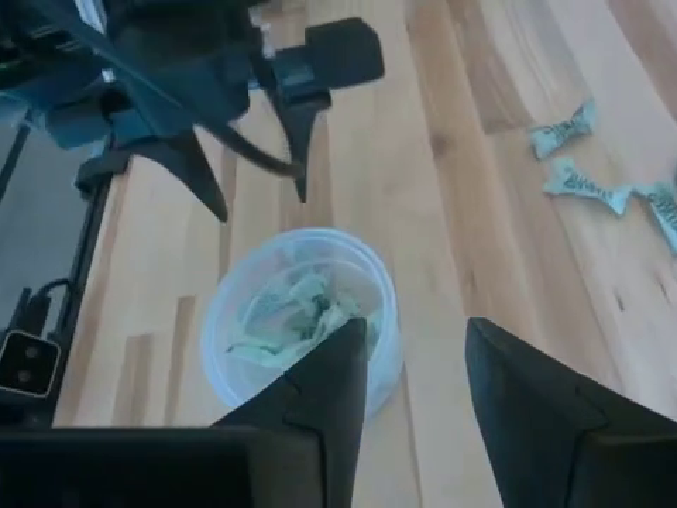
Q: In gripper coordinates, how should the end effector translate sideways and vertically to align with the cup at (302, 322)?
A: The sideways and vertical offset from the gripper's axis to the cup at (302, 322) is 51 millimetres to the left and 74 millimetres down.
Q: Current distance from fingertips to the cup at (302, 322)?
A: Measured at the fingertips, my distance to the cup at (302, 322) is 167 millimetres.
